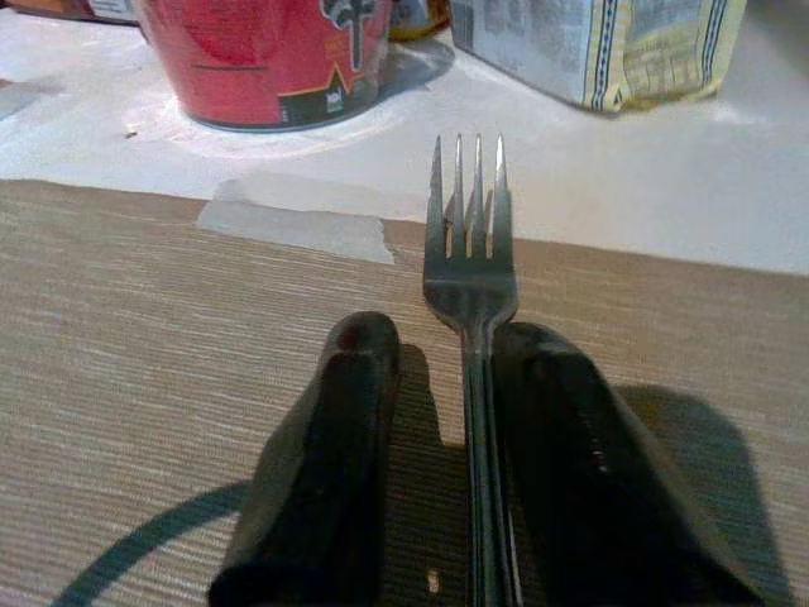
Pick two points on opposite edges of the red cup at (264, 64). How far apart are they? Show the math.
True span ≈ 9.9 cm
Edges: (162, 64), (384, 64)
Span in pixels = 384 − 162 = 222 px
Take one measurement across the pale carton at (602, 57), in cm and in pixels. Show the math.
True span ≈ 12.3 cm
Edges: (478, 57), (731, 57)
Span in pixels = 731 − 478 = 253 px
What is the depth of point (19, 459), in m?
0.104
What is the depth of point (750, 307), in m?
0.130
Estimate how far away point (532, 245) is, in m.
0.153
